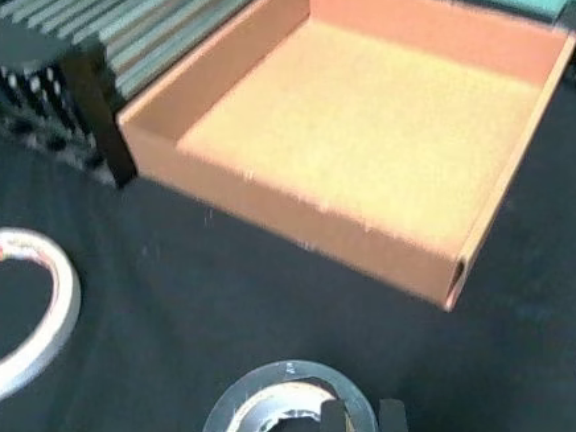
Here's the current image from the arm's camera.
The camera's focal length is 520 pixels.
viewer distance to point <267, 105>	35.4 cm
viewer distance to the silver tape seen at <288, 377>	19.0 cm
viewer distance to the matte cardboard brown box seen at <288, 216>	26.2 cm
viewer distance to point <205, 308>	25.5 cm
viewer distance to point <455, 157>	30.6 cm
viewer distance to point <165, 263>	27.7 cm
